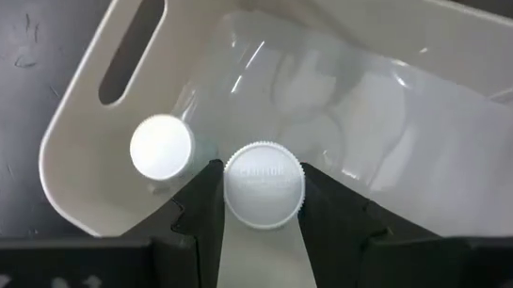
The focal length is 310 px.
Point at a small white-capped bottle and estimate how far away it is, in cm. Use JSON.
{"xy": [264, 184], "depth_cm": 9.9}
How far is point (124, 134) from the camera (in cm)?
14.5
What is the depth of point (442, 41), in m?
0.14
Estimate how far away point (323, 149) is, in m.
0.17
